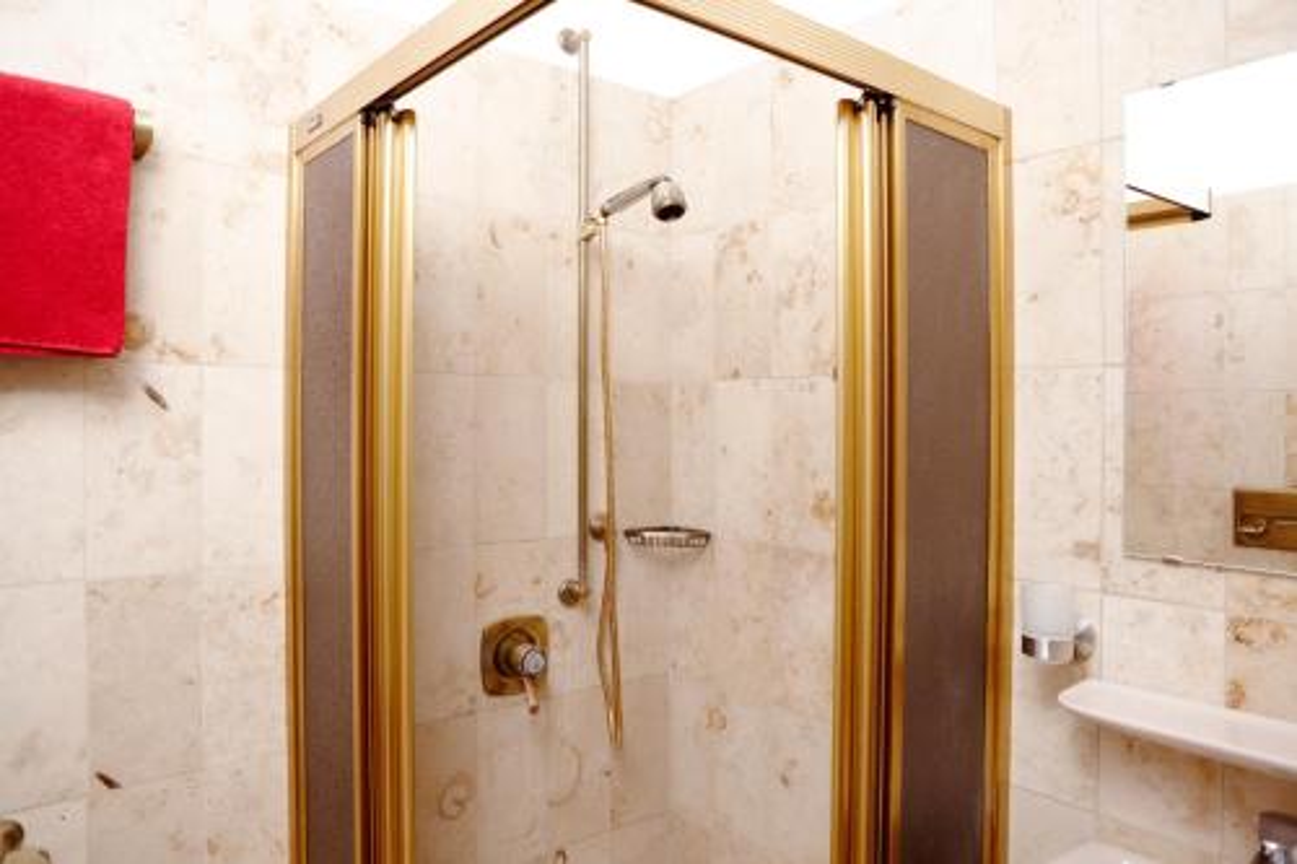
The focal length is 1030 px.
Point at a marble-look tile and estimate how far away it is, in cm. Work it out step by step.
Position in the image: (143, 468)
Opposite edges: (141, 574), (146, 364)
Apparent span = √((146 - 141)² + (574 - 364)²) = 210 px
True span ≈ 27.2 cm
Distance = focal length · true span / apparent span = 1030 · 27.2 / 210 = 133.4 cm
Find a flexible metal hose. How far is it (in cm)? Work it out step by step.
Position in the image: (610, 509)
Opposite edges: (600, 219), (616, 748)
Apparent span = √((616 - 600)² + (748 - 219)²) = 529 px
True span ≈ 90.6 cm
Distance = focal length · true span / apparent span = 1030 · 90.6 / 529 = 176.4 cm
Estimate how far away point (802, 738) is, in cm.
165.0
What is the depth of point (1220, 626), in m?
1.220
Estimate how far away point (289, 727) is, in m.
1.421
